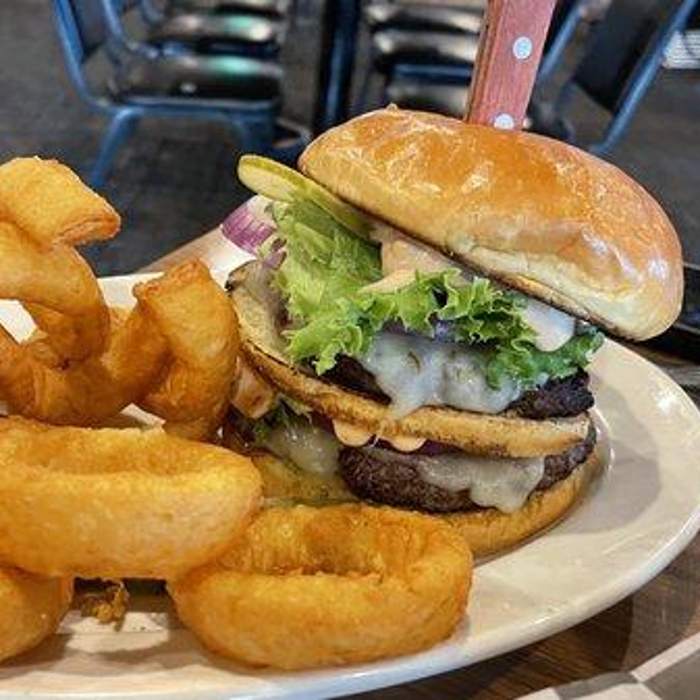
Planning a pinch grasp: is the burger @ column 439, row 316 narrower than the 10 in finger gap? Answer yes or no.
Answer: yes
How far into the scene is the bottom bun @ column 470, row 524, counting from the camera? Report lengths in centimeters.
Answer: approximately 51 cm
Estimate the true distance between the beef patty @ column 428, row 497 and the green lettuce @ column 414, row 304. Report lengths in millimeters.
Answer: approximately 59 mm
